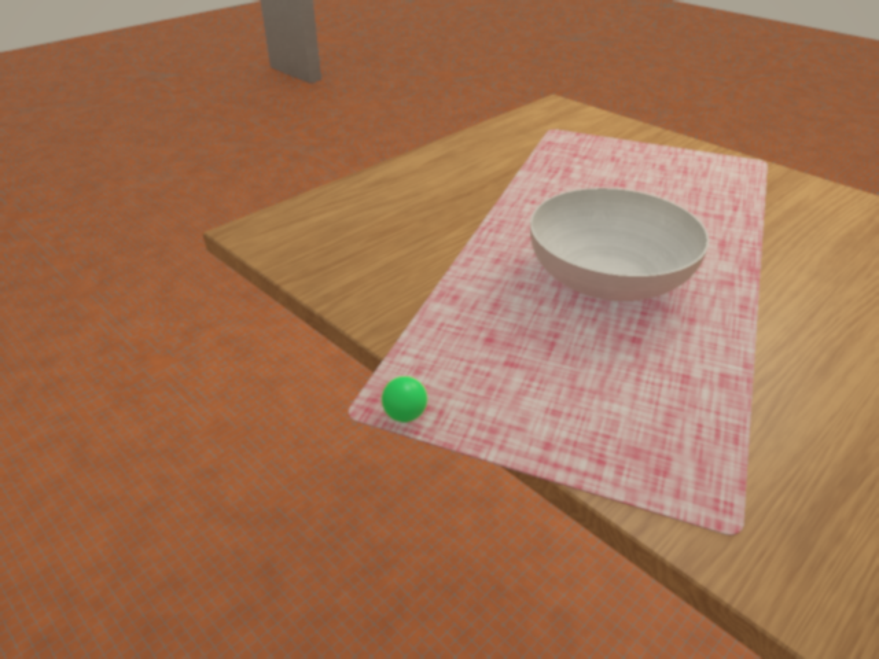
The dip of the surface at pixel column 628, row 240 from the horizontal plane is 34 degrees.
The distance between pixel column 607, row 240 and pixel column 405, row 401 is 36.6 cm.
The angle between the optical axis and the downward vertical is 52 degrees.
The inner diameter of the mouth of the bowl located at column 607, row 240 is 18.1 cm.
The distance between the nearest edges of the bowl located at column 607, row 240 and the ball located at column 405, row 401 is 19.7 cm.
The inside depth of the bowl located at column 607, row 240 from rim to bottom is 6.2 cm.
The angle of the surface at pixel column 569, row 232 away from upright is 49 degrees.
